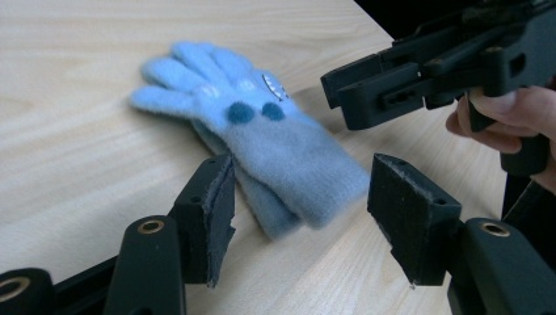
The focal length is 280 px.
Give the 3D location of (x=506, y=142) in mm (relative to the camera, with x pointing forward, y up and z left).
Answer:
(173, 9, -141)

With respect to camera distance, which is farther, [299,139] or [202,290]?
[299,139]

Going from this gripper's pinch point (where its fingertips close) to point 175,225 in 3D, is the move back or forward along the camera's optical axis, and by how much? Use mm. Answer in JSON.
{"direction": "back", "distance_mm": 49}

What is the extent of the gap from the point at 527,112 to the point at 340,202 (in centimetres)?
10.8

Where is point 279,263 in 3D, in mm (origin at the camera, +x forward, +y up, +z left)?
(134, -50, -2)

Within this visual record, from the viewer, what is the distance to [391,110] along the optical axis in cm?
14.0

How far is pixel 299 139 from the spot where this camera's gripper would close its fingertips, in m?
0.025

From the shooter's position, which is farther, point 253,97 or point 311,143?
point 253,97

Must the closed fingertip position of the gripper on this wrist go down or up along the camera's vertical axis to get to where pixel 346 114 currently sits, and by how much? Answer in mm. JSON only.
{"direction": "up", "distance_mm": 28}

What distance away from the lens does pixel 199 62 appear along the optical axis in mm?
161

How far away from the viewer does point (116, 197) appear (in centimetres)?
11.6

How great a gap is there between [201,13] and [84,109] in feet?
0.433

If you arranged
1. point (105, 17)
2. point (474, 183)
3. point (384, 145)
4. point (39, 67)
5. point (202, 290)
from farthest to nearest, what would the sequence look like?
1. point (474, 183)
2. point (384, 145)
3. point (105, 17)
4. point (39, 67)
5. point (202, 290)

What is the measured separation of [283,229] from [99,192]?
76 millimetres

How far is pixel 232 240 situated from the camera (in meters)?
0.129

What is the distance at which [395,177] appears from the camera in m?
0.080

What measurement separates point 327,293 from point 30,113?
154mm

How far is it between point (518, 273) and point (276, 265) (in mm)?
97

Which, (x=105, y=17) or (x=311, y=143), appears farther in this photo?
(x=105, y=17)

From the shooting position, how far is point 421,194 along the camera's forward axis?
70 mm

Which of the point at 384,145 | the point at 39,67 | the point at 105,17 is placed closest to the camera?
the point at 39,67

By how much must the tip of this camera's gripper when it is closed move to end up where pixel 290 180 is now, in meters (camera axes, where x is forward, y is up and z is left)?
(-0.004, -0.002, 0.005)

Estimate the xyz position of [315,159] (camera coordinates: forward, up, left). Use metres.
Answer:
(0.124, -0.001, -0.017)

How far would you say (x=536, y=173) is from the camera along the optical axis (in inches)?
7.16

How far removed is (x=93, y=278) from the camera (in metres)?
0.057

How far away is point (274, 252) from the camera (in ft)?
0.446
